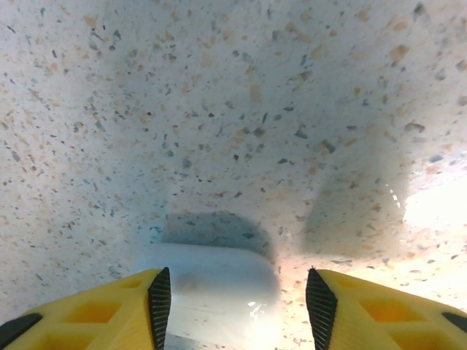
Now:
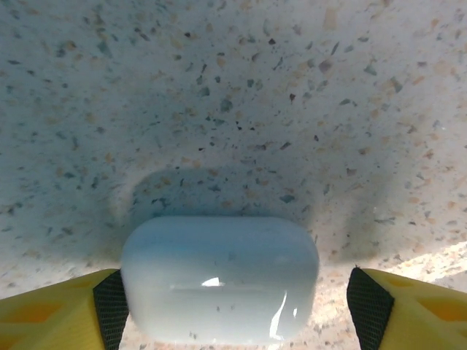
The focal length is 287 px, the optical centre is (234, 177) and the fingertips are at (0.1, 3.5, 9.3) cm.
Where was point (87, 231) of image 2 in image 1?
[114, 244]
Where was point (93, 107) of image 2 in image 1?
[101, 164]
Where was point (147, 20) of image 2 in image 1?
[121, 105]
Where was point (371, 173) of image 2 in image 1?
[320, 221]
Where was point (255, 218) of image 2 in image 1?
[224, 249]
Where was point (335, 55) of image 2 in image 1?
[266, 123]
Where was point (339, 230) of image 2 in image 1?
[299, 265]
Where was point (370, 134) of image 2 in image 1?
[311, 188]
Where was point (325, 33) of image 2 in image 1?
[253, 105]
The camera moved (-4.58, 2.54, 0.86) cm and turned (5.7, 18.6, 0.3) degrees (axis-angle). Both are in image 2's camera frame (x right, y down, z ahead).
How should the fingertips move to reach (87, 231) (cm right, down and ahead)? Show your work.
Same point in image 1: (114, 244)
Lens distortion: small
Without the rotation = (114, 244) rotated by (-5.7, -18.6, -0.3) degrees = (-25, 296)
Parallax in x = -25 - 87 = -112 px
Pixels from centre = -25 - 234 = -259 px
Depth = (focal length · move right - pixels from centre · move ahead) / parallax = (287 · (-4.58) - (-259) · 0.86) / (-112) = (-1314.46 - (-222.74)) / (-112) = -1091.72 / (-112) = 9.7 cm
Right of the camera = (x - centre x) · depth / focal length = (87 - 234) · 9.7 / 287 = -5.0 cm
Down from the camera = (y - centre y) · depth / focal length = (231 - 177) · 9.7 / 287 = 1.8 cm
From the fingertips = (right, down, depth) - fingertips = (-5.0, 1.8, 9.7) - (0.1, 3.5, 9.3) = (-5.1, -1.7, 0.4) cm
Between the fingers? no
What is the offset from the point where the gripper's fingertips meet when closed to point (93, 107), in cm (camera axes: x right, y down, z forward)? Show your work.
Same point in image 1: (101, 164)
Lens distortion: small
Without the rotation = (101, 164) rotated by (-5.7, -18.6, -0.3) degrees = (-38, 194)
Parallax in x = -38 - 93 = -131 px
Pixels from centre = -38 - 234 = -272 px
Depth = (focal length · move right - pixels from centre · move ahead) / parallax = (287 · (-4.58) - (-272) · 0.86) / (-131) = (-1314.46 - (-233.92)) / (-131) = -1080.54 / (-131) = 8.2 cm
Right of the camera = (x - centre x) · depth / focal length = (93 - 234) · 8.2 / 287 = -4.0 cm
Down from the camera = (y - centre y) · depth / focal length = (107 - 177) · 8.2 / 287 = -2.0 cm
From the fingertips = (right, down, depth) - fingertips = (-4.0, -2.0, 8.2) - (0.1, 3.5, 9.3) = (-4.1, -5.5, -1.1) cm
Between the fingers? no
